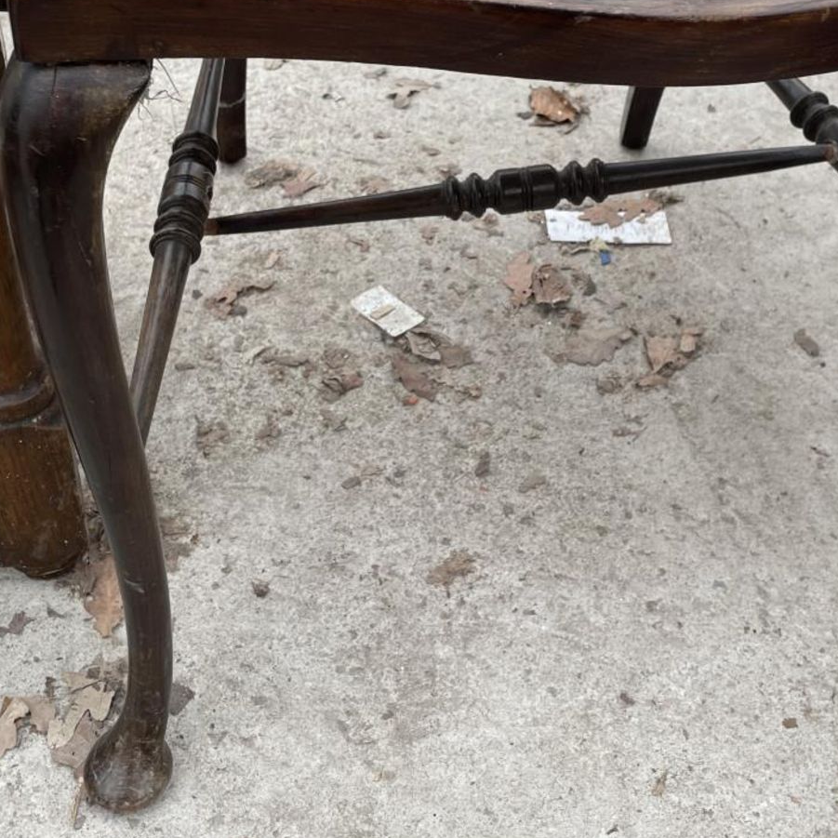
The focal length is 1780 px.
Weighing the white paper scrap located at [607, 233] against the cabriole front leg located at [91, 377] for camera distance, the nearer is the cabriole front leg.
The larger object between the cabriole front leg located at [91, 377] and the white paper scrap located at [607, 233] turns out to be the cabriole front leg.
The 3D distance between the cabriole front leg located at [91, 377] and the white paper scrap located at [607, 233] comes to 543 mm.
